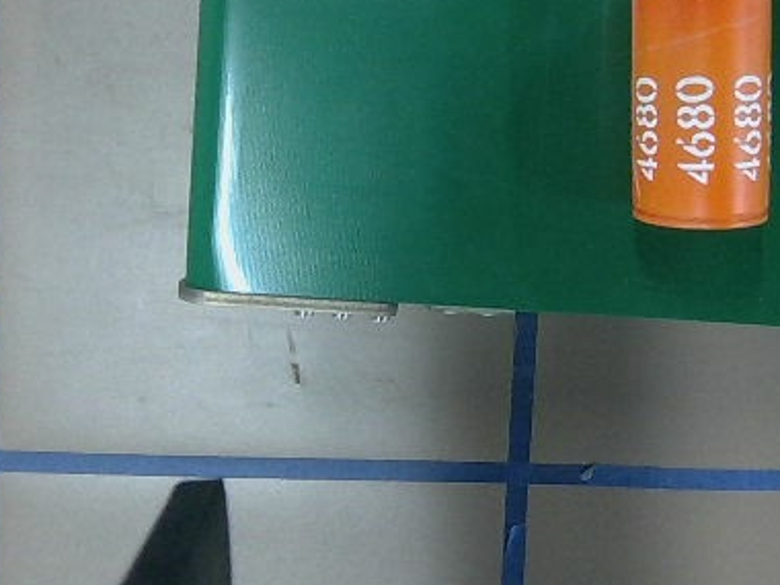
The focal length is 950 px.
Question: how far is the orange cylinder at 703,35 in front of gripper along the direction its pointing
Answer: Around 0.154 meters.

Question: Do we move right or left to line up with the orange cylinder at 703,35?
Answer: Right.

